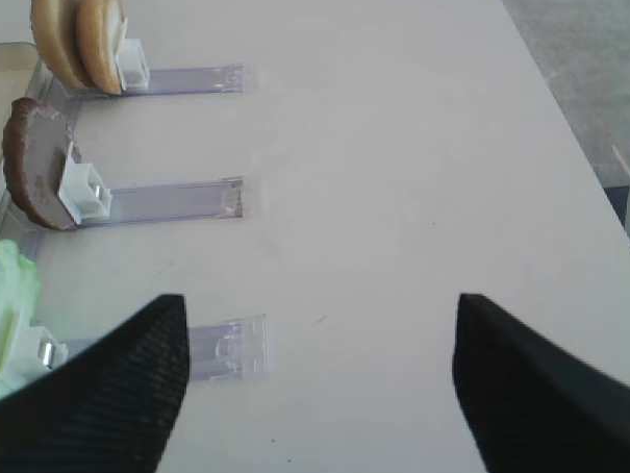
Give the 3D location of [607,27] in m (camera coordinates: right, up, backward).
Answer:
(1.030, 0.735, -1.769)

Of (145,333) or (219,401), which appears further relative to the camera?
(219,401)

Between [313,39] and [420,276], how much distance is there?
29.6 cm

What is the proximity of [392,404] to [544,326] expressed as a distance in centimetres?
11.9

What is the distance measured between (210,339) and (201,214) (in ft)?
0.344

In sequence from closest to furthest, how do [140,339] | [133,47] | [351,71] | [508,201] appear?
[140,339]
[508,201]
[133,47]
[351,71]

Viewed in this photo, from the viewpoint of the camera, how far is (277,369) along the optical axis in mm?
324

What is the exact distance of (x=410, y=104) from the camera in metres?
0.468

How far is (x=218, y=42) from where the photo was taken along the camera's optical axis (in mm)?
524

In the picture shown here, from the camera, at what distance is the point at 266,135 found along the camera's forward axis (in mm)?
445

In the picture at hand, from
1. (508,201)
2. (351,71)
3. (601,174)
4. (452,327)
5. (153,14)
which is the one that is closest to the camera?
(452,327)

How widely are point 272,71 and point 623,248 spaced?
34.2 cm

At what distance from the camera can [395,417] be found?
308 mm

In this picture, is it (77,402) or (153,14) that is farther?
(153,14)

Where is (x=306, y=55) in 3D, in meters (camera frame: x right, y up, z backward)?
(-0.008, 0.183, -0.511)

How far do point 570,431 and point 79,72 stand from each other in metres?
0.459

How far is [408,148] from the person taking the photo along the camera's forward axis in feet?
1.430

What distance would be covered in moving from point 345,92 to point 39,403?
440mm

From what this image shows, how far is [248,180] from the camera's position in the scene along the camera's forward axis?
0.415 metres

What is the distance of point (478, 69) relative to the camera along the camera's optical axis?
0.497 metres

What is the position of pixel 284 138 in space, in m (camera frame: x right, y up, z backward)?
(-0.026, 0.086, -0.443)

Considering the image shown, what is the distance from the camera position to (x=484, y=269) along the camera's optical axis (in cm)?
36.7

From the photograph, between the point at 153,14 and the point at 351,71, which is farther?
the point at 153,14
